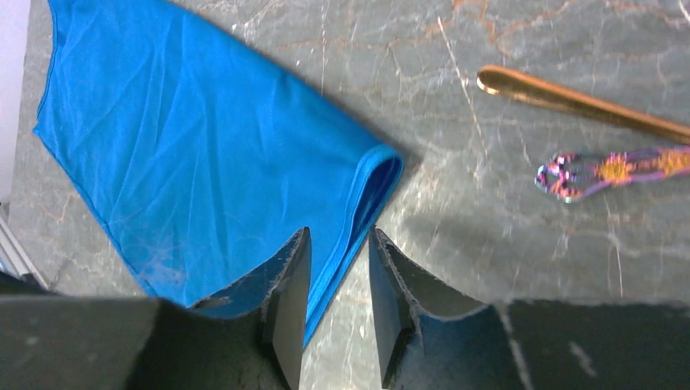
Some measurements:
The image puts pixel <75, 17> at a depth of 401 mm.
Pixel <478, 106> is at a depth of 163 mm.
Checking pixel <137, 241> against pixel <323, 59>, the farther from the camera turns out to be pixel <137, 241>.
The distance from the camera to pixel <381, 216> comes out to 192 mm.
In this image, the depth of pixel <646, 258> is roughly 131 mm.
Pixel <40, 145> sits 481 mm from the camera.
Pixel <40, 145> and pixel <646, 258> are 644 mm apart.
